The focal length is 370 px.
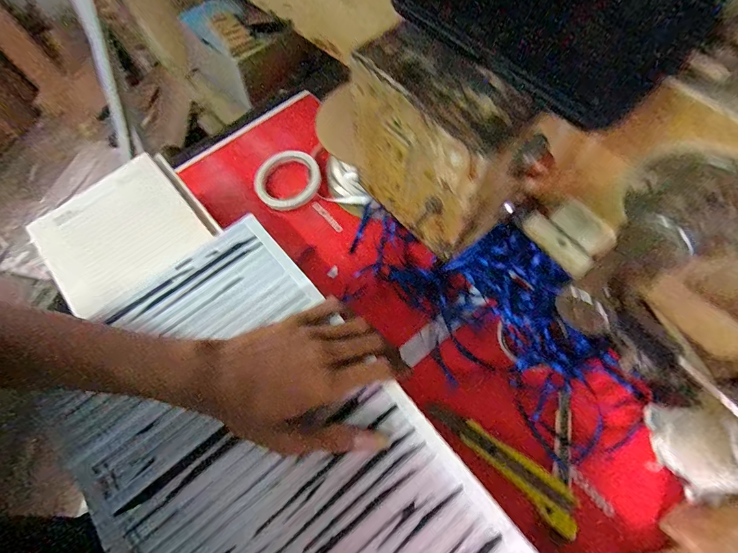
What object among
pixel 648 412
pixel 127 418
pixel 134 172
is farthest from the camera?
pixel 134 172

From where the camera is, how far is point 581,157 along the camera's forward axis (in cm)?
27.3

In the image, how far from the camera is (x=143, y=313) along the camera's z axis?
1.050 feet

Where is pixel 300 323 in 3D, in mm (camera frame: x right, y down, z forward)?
(-55, 38, 296)

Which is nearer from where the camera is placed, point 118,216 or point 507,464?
point 507,464

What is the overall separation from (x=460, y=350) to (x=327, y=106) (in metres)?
0.349

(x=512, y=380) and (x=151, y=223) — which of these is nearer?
(x=512, y=380)

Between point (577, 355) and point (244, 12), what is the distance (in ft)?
2.838

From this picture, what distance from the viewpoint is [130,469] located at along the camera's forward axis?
0.887ft

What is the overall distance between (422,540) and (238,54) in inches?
37.10

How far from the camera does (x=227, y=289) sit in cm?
33.0

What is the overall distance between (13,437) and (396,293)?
38.8 centimetres

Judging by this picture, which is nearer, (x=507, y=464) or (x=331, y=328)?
(x=331, y=328)

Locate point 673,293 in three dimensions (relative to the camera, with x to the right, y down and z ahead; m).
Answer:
(0.220, 0.013, 0.276)

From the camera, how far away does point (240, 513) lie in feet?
0.844

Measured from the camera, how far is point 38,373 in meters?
0.271

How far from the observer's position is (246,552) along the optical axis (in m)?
0.247

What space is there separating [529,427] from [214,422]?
34.2 centimetres

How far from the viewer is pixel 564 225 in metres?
0.305

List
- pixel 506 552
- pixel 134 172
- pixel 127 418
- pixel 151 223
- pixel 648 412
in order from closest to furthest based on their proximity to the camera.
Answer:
pixel 506 552, pixel 127 418, pixel 648 412, pixel 134 172, pixel 151 223

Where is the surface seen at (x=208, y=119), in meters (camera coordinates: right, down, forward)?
(-0.442, -0.431, 1.024)

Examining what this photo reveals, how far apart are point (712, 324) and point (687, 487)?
20.4 cm

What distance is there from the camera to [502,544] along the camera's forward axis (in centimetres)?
24.8
